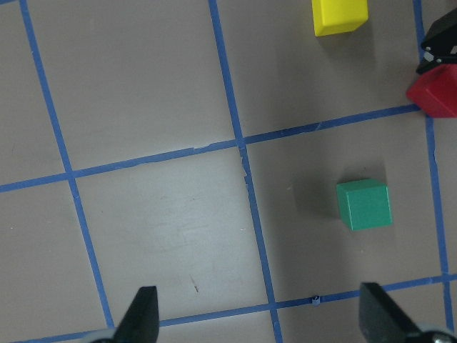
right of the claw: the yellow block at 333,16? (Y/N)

Y

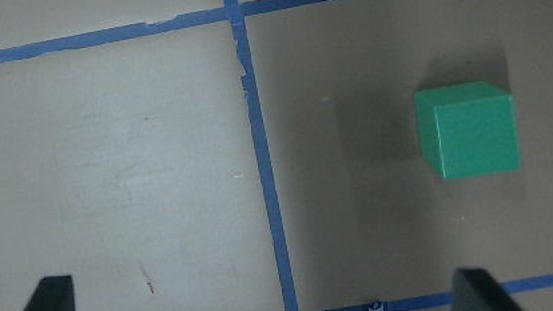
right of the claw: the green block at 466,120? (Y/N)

Y

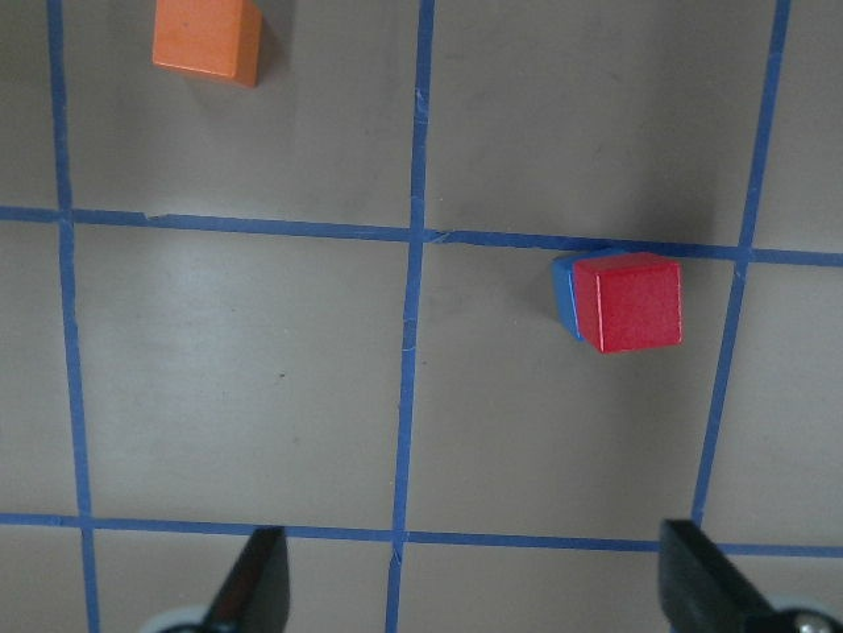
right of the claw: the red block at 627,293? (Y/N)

Y

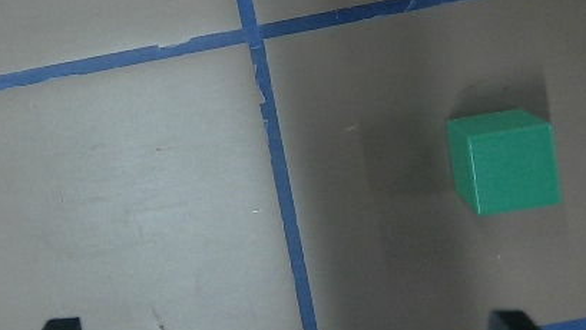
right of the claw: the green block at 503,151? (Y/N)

Y

